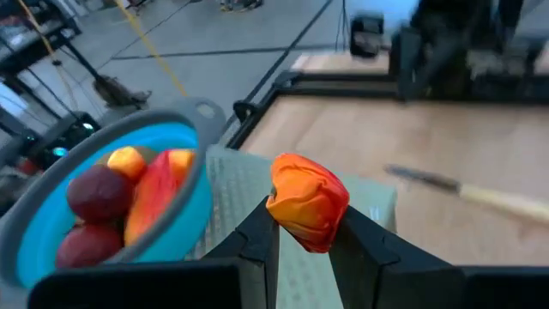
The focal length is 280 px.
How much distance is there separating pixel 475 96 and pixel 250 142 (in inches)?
16.24

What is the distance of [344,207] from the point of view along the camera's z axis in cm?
8.7

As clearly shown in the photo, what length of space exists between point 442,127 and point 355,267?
45.7cm

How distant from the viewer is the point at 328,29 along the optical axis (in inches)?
106.57

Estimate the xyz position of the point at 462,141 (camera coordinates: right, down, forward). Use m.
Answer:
(0.283, -0.024, 0.418)

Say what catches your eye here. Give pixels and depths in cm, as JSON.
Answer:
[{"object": "small orange-red fruit", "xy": [310, 199], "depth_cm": 8.4}, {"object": "red-orange-yellow mango", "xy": [159, 193], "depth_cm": 24.1}]

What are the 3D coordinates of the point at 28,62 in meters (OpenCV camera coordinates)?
(-1.839, -0.704, 2.037)

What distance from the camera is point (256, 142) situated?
581mm

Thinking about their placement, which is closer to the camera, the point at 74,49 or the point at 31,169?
the point at 31,169

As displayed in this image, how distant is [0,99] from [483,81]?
3.115 meters

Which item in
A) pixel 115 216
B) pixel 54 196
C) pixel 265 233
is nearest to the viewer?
pixel 265 233

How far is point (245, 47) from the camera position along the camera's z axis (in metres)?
3.130

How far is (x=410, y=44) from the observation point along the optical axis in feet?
0.929

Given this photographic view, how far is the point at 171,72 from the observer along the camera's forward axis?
3429 millimetres

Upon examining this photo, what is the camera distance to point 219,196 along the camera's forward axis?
11.54 inches

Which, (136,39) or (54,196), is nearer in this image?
(54,196)

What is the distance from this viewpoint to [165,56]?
3.912 meters

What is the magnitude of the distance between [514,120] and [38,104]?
9.908 ft
